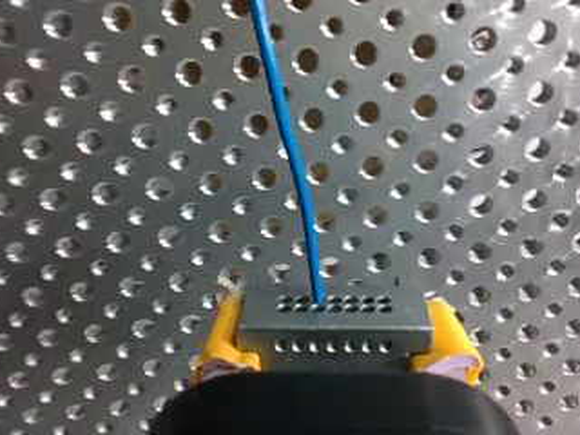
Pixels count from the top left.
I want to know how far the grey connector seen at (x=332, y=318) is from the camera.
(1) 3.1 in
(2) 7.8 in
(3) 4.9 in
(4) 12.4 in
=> 3
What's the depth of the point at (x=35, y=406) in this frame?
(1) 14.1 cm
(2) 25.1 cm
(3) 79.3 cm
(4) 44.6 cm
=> 2
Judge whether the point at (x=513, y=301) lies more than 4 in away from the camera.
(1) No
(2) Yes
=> 2
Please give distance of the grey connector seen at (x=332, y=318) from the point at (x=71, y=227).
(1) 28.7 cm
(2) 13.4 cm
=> 2
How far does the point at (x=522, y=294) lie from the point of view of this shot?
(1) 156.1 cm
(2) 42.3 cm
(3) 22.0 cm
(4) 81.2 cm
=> 3
